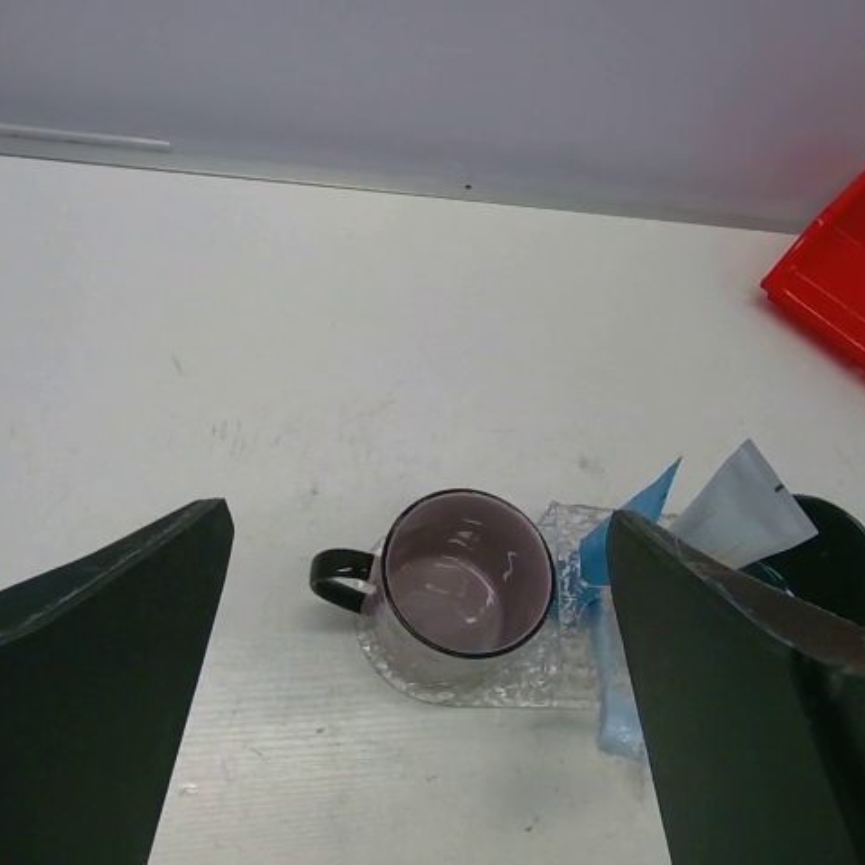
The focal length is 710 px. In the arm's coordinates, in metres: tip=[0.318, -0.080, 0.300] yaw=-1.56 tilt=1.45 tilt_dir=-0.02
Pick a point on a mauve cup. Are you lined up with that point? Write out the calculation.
Mauve cup: pixel (462, 577)
Going straight down, the gripper lands at: (333, 743)
Gap right in the picture ≈ 0.069 m
Gap up in the picture ≈ 0.095 m
Picture right, in the arm's axes = (cos(yaw), sin(yaw)) = (cos(-1.56), sin(-1.56)) = (0.011, -1.000)
Picture up, in the arm's axes = (-sin(yaw), cos(yaw)) = (1.000, 0.011)
Move = gap right × picture right + gap up × picture up = 0.069 × (0.011, -1.000) + 0.095 × (1.000, 0.011) = (0.096, -0.068) m
New position = tip + move = (0.318, -0.080) + (0.096, -0.068) = (0.414, -0.148) m
Distance to move = √(0.096² + (-0.068)²) = 0.118 m
Lined up (within 0.02 m)? 0.118 ≥ 0.02, so no
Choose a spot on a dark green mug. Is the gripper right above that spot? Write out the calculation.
Dark green mug: pixel (837, 572)
Going straight down, the gripper lands at: (333, 743)
Gap right in the picture ≈ 0.293 m
Gap up in the picture ≈ 0.099 m
Picture right, in the arm's axes = (cos(yaw), sin(yaw)) = (cos(-1.56), sin(-1.56)) = (0.011, -1.000)
Picture up, in the arm's axes = (-sin(yaw), cos(yaw)) = (1.000, 0.011)
Move = gap right × picture right + gap up × picture up = 0.293 × (0.011, -1.000) + 0.099 × (1.000, 0.011) = (0.102, -0.292) m
New position = tip + move = (0.318, -0.080) + (0.102, -0.292) = (0.420, -0.372) m
Distance to move = √(0.102² + (-0.292)²) = 0.309 m
Lined up (within 0.02 m)? 0.309 ≥ 0.02, so no
